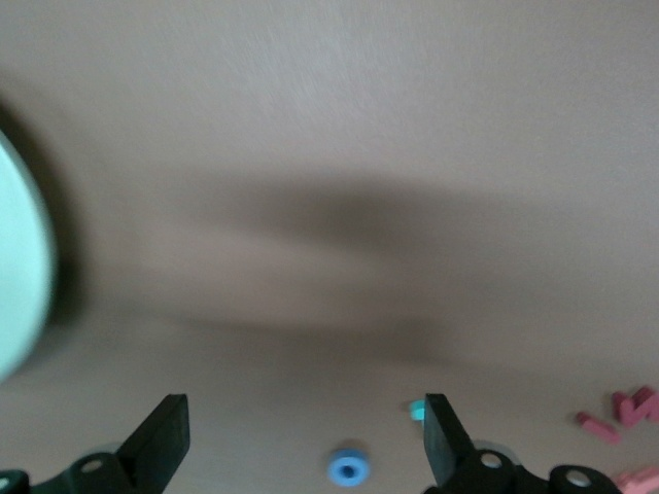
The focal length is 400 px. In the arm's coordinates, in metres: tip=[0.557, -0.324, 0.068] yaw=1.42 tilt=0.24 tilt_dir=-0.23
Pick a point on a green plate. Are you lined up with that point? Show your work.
Green plate: pixel (26, 232)
Spot straight below the gripper: (317, 314)
Gap right in the image ≈ -0.155 m
Gap up in the image ≈ 0.056 m
Image right, in the arm's axes = (cos(yaw), sin(yaw)) = (cos(1.42), sin(1.42)) = (0.150, 0.989)
Image up, in the arm's axes = (-sin(yaw), cos(yaw)) = (-0.989, 0.150)
Move = gap right × image right + gap up × image up = -0.155 × (0.150, 0.989) + 0.056 × (-0.989, 0.150) = (-0.079, -0.145) m
Target = tip + move = (0.557, -0.324) + (-0.079, -0.145) = (0.478, -0.469) m
Distance to move = √((-0.079)² + (-0.145)²) = 0.165 m
Lined up (within 0.02 m)? 0.165 ≥ 0.02, so no
